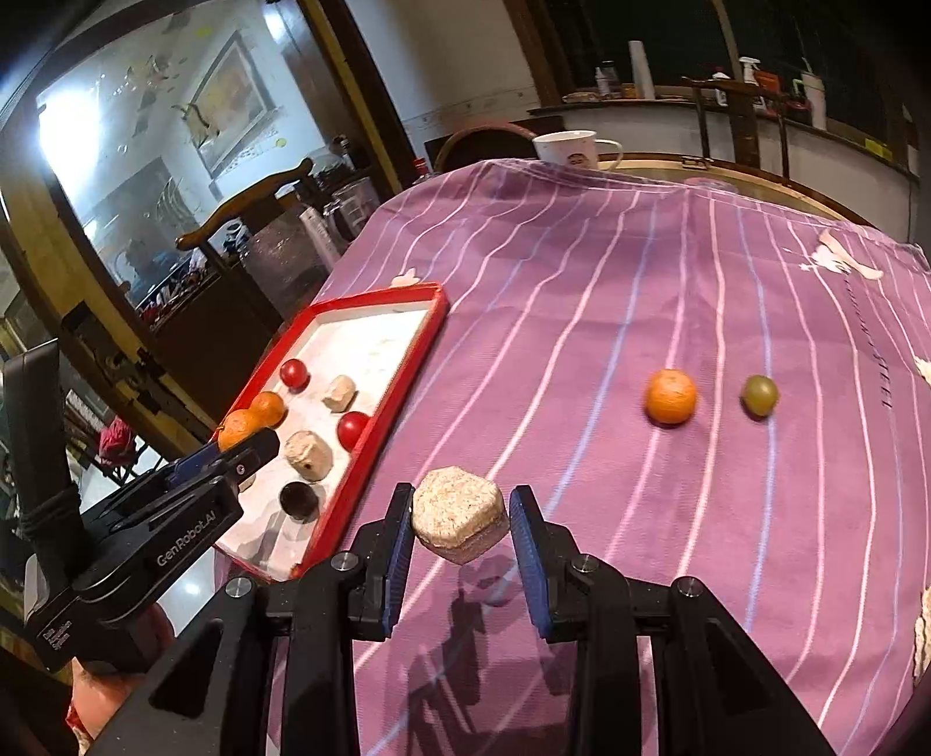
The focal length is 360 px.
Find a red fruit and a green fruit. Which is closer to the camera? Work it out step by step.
Red fruit: pixel (350, 426), depth: about 24.4 cm
Green fruit: pixel (761, 395), depth: about 16.3 cm
Comparison: 16.3 < 24.4
Closer to the camera: green fruit
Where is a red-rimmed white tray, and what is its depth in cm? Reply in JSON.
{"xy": [373, 337], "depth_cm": 36.3}
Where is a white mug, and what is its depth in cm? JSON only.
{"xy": [564, 148], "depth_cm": 42.1}
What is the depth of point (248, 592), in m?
0.062
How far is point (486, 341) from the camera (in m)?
0.299
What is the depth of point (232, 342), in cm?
106.7
